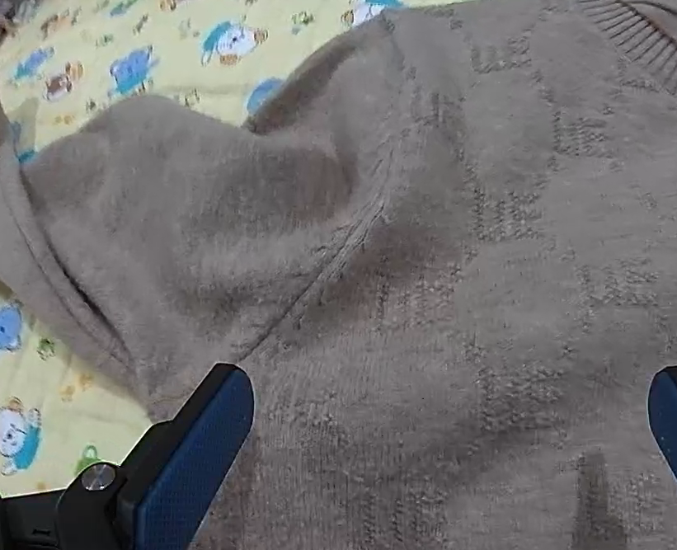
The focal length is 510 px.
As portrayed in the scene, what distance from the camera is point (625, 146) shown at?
0.568 ft

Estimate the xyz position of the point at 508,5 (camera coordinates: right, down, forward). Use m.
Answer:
(0.076, -0.127, 0.206)

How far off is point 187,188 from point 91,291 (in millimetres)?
57

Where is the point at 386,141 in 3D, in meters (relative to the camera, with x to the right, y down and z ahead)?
(0.016, -0.047, 0.176)

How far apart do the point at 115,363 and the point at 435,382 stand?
0.11m

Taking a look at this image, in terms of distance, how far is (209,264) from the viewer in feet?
0.54

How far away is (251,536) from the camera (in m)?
0.14

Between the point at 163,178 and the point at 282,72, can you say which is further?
the point at 282,72

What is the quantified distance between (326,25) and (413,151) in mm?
112

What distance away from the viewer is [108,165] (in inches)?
8.68

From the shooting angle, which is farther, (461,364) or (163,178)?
(163,178)

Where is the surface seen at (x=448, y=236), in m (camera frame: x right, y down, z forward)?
(0.037, -0.013, 0.167)

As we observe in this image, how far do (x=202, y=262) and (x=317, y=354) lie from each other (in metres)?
0.05

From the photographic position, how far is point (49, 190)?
8.62 inches

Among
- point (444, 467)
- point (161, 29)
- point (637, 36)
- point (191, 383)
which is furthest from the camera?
point (161, 29)

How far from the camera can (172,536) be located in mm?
80

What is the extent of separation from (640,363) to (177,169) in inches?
6.83

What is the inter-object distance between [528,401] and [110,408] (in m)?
0.15

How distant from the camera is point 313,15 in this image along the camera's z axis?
24.1cm

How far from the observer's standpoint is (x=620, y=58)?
18.5cm

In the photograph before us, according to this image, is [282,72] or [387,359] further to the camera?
[282,72]

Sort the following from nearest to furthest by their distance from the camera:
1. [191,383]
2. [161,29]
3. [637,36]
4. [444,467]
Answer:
[444,467]
[191,383]
[637,36]
[161,29]

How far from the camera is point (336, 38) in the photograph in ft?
0.70
